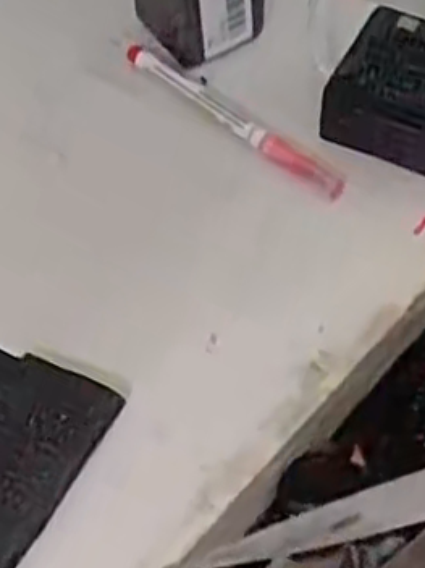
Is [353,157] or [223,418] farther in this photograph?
[353,157]

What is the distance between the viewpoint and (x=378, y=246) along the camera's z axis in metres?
0.450

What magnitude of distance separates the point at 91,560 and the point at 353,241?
180 mm

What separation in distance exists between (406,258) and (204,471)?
0.448 feet

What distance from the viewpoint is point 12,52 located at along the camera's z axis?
21.19 inches

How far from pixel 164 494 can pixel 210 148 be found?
0.173 meters

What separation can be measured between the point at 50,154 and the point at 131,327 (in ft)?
0.385

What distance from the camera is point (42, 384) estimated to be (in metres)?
0.408

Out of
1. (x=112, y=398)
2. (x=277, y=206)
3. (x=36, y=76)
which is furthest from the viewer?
(x=36, y=76)

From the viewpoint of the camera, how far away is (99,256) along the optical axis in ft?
1.482

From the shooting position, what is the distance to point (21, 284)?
0.440 m

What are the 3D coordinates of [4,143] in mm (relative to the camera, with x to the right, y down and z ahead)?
(-107, -73, 511)

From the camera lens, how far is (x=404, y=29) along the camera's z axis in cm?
47.5

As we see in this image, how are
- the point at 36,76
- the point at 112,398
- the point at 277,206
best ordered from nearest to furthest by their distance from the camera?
the point at 112,398
the point at 277,206
the point at 36,76

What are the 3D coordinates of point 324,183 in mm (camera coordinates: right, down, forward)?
(53, -48, 466)

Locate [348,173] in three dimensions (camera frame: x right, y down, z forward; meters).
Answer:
(0.065, -0.053, 0.470)

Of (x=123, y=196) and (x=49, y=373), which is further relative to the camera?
(x=123, y=196)

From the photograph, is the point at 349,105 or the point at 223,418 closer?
the point at 223,418

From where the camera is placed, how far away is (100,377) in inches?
16.43

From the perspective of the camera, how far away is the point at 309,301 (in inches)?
17.09

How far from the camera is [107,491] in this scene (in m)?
0.390

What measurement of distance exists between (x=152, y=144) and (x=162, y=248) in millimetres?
59

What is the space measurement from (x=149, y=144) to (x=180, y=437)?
152 millimetres
